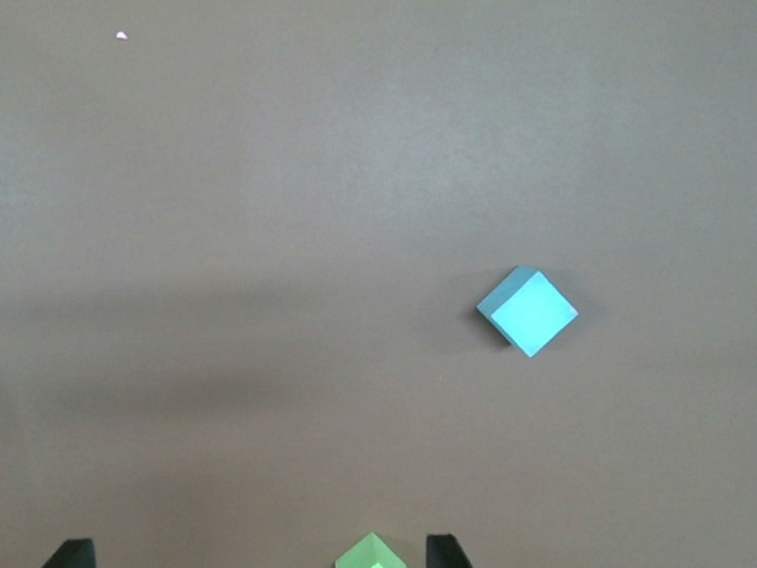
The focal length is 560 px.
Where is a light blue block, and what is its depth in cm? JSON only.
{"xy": [526, 308], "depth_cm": 52.8}
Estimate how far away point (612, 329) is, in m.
0.586
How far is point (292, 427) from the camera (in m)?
0.630
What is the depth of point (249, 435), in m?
0.634
